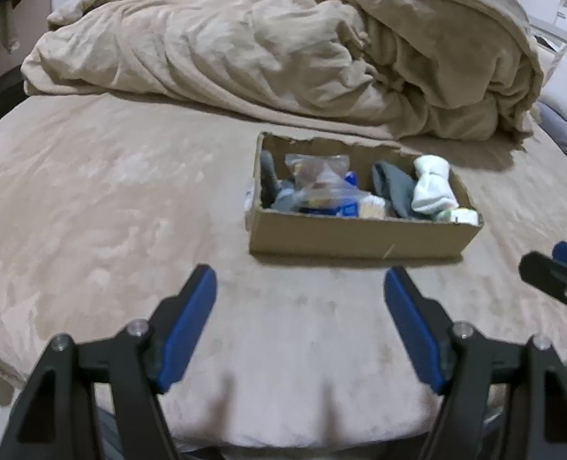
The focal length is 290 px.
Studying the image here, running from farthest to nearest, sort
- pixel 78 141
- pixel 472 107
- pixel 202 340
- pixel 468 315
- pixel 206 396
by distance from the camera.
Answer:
pixel 472 107 → pixel 78 141 → pixel 468 315 → pixel 202 340 → pixel 206 396

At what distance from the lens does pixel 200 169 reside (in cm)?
36.5

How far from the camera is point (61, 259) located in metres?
0.24

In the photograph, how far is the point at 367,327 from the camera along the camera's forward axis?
0.849ft

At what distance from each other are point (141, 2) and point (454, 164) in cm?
76.2

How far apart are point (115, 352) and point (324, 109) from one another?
0.47 meters

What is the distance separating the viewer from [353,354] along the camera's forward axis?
0.24m

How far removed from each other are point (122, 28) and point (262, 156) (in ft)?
1.53

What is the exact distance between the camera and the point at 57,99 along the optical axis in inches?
18.34

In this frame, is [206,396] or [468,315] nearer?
[206,396]

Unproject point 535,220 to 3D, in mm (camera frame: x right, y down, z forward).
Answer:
(470, -2, 398)

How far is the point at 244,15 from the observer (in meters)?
0.42

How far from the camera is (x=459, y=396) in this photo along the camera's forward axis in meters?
0.05

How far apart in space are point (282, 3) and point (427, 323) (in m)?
0.68

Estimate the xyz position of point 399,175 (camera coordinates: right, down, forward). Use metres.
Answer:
(0.137, -0.063, 0.324)

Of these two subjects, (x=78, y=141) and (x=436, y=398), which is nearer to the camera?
(x=436, y=398)

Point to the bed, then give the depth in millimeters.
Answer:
(119,193), 318 millimeters

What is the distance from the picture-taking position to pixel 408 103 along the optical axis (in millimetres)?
476
